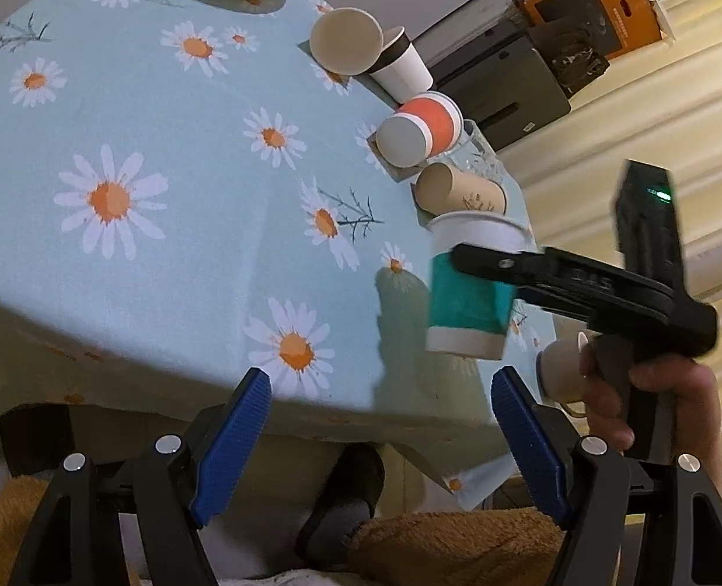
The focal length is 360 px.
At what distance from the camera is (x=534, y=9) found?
0.93 meters

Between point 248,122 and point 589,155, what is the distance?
127.3 cm

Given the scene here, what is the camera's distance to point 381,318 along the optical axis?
0.27 metres

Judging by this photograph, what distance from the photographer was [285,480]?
0.59 meters

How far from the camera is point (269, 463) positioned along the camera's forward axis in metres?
0.58

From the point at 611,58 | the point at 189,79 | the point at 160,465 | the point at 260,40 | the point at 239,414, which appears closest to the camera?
the point at 160,465

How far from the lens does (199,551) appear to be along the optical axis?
4.8 centimetres

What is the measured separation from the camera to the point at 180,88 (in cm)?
19.5

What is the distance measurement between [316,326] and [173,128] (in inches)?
6.12

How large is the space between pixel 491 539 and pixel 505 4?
1.66 metres

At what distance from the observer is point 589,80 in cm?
99.6

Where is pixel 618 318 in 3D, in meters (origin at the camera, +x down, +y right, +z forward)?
(0.015, 0.135, 0.155)

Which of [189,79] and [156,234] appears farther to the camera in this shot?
[189,79]

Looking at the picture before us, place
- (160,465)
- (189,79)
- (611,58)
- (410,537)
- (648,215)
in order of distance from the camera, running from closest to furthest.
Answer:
1. (160,465)
2. (648,215)
3. (189,79)
4. (410,537)
5. (611,58)

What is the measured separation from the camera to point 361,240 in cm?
27.9

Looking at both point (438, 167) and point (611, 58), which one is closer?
point (438, 167)

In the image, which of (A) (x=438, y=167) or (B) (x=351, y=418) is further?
(A) (x=438, y=167)

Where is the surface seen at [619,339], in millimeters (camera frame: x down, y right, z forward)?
(29, 155, 175)

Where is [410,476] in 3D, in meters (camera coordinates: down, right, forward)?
(0.447, 0.113, 0.790)

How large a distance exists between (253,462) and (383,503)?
13.03 inches

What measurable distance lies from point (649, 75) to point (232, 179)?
155.3 centimetres

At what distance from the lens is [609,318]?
0.524ft

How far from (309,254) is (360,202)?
83 millimetres
